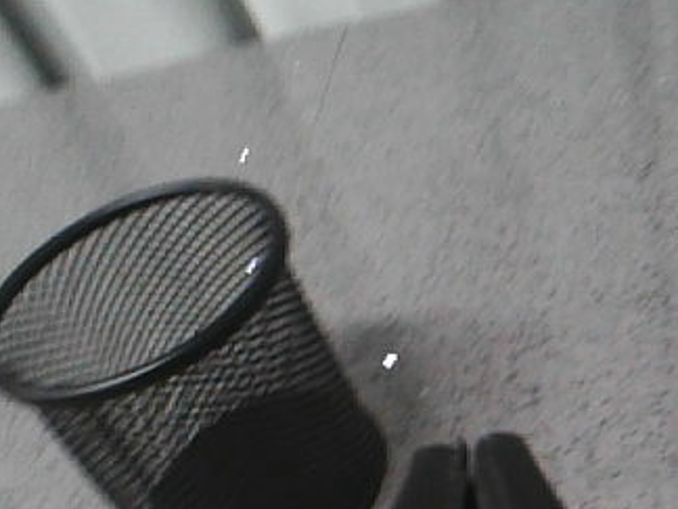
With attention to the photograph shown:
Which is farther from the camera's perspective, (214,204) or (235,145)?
(235,145)

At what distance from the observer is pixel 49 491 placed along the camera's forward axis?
38.9cm

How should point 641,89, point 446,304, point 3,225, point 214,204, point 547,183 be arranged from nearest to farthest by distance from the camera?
point 214,204 < point 446,304 < point 547,183 < point 641,89 < point 3,225

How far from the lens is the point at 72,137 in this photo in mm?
631

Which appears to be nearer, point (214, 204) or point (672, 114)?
point (214, 204)

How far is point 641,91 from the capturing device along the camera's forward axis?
45.6cm

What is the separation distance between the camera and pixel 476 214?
0.427 meters

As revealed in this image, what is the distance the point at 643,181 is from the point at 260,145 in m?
0.217

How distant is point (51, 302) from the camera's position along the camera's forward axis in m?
0.325

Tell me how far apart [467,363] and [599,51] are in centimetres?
21.3

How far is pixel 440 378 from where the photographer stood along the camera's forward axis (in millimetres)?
359

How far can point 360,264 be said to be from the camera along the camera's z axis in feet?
1.405

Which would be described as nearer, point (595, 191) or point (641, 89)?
point (595, 191)

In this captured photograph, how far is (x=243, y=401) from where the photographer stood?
279 millimetres

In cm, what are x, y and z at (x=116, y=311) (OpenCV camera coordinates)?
(-7.0, 1.8, 34.2)

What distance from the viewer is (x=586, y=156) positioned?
0.431 m

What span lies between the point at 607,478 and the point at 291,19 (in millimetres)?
424

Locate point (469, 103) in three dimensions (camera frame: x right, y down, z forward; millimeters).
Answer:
(64, -75, 501)

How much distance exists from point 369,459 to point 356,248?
0.427ft

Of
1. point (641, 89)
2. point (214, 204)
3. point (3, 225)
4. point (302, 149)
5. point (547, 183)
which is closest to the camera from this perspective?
point (214, 204)

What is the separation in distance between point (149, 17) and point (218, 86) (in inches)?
3.21

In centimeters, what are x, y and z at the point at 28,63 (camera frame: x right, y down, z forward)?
(-20.2, -12.6, 70.9)

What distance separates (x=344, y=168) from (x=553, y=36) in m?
0.134
